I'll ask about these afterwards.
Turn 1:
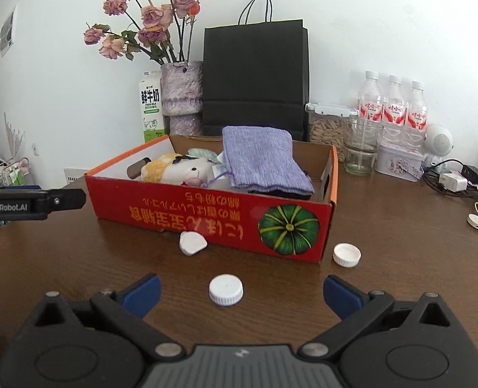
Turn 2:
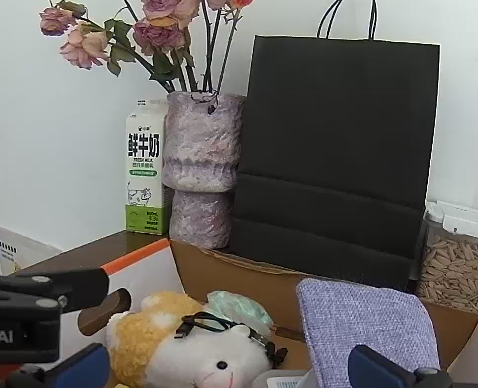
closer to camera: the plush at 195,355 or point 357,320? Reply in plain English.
In the depth comparison of the plush at 195,355 and point 357,320, the closer one is point 357,320.
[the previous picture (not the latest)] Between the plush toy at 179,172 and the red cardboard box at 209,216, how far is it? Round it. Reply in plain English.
The distance from the red cardboard box at 209,216 to the plush toy at 179,172 is 5 inches.
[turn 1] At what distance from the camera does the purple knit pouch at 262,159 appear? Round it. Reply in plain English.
The estimated depth of the purple knit pouch at 262,159 from the camera is 11 inches.
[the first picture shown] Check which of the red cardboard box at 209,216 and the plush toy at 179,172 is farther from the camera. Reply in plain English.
Of the two, the red cardboard box at 209,216 and the plush toy at 179,172, the farther is the plush toy.
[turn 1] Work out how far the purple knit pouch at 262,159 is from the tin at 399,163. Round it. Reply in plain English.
The purple knit pouch at 262,159 and the tin at 399,163 are 14 inches apart.
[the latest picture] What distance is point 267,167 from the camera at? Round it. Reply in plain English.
The depth of point 267,167 is 20 inches.
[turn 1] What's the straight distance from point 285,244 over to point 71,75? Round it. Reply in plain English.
Point 285,244 and point 71,75 sit about 48 inches from each other.
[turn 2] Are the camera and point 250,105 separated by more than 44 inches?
No
